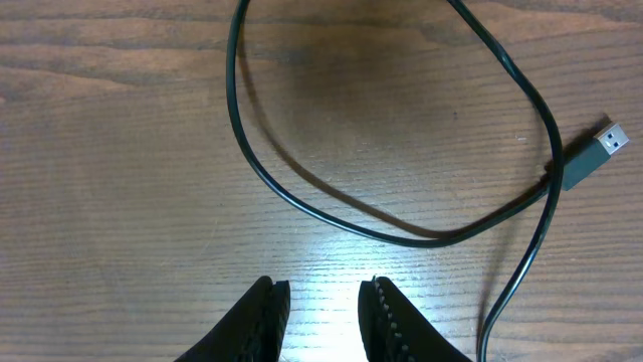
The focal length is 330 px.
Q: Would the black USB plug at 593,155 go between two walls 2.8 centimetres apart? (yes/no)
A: Yes
